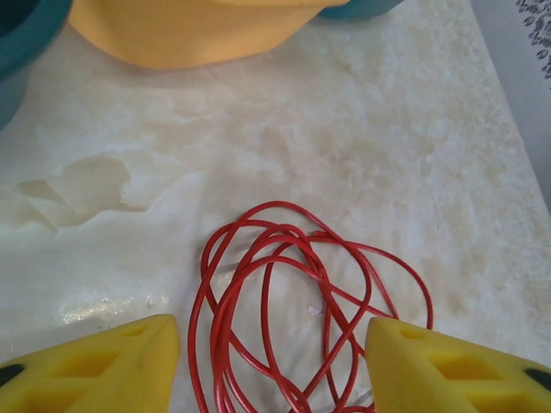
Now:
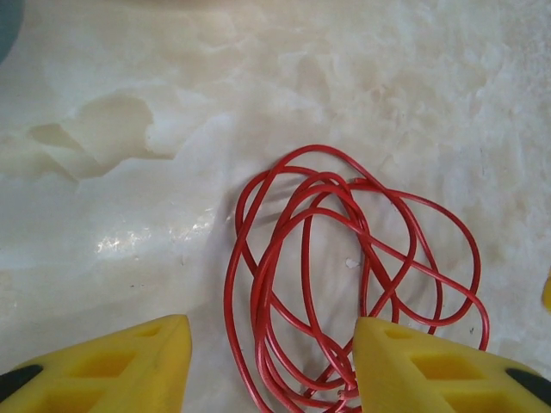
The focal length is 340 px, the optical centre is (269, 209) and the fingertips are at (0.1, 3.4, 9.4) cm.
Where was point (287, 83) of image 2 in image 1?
[252, 149]
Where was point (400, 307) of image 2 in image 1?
[360, 352]
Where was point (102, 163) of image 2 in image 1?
[80, 214]
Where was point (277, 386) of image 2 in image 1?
out of view
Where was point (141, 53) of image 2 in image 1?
[123, 123]
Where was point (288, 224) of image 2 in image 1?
[248, 268]
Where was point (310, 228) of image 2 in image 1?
[271, 273]
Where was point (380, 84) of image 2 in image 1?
[336, 150]
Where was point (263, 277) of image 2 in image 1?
[223, 315]
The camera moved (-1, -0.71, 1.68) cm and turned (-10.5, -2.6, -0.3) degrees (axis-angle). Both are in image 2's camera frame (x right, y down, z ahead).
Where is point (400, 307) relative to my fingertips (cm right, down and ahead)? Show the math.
Match in image 1: (360, 352)
Lens distortion: small
Corrected for the turn = (360, 352) rotated by (10.5, 2.6, 0.3) degrees = (370, 285)
Disparity in x = 370 - 400 = -30 px
Pixels from centre = 370 - 269 = 101 px
Depth = (focal length * move right - pixels from centre * move ahead) / disparity = (340 * (-1) - 101 * 1.68) / (-30) = (-340 - 169.68) / (-30) = -509.68 / (-30) = 17.0 cm
Right of the camera = (x - centre x) * depth / focal length = (400 - 269) * 17.0 / 340 = 6.5 cm
Down from the camera = (y - centre y) * depth / focal length = (307 - 209) * 17.0 / 340 = 4.9 cm
From the fingertips = (right, down, depth) - fingertips = (6.5, 4.9, 17.0) - (0.1, 3.4, 9.4) = (6.4, 1.5, 7.6) cm
Between the fingers? no
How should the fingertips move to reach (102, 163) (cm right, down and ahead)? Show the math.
Match in image 1: (80, 214)
Lens distortion: small
Corrected for the turn = (80, 214) rotated by (10.5, 2.6, 0.3) degrees = (97, 151)
Disparity in y = 151 - 163 = -12 px
Pixels from centre = 151 - 209 = -58 px
Depth = (focal length * move down - pixels from centre * move ahead) / disparity = (340 * (-0.71) - (-58) * 1.68) / (-12) = (-241.4 - (-97.44)) / (-12) = -143.96 / (-12) = 12.0 cm
Right of the camera = (x - centre x) * depth / focal length = (102 - 269) * 12.0 / 340 = -5.9 cm
Down from the camera = (y - centre y) * depth / focal length = (163 - 209) * 12.0 / 340 = -1.6 cm
From the fingertips = (right, down, depth) - fingertips = (-5.9, -1.6, 12.0) - (0.1, 3.4, 9.4) = (-6.0, -5.0, 2.6) cm
Between the fingers? no
